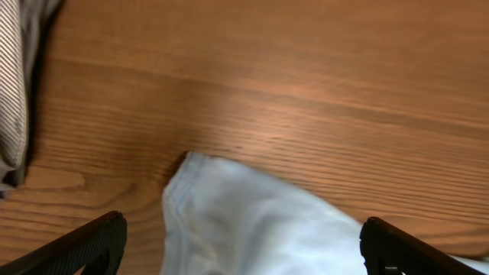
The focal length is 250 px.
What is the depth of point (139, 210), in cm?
20.2
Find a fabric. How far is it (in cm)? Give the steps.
Position in the image: (252, 226)
Opposite edges: (164, 213), (345, 213)
Size in the image = 345 − 164 = 181 px
Physical size ≈ 15.9 cm
Distance = focal length × physical size ÷ size in the image = 250 × 15.9 ÷ 181 = 22.0 cm
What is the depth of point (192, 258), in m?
0.208
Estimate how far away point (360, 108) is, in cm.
22.7
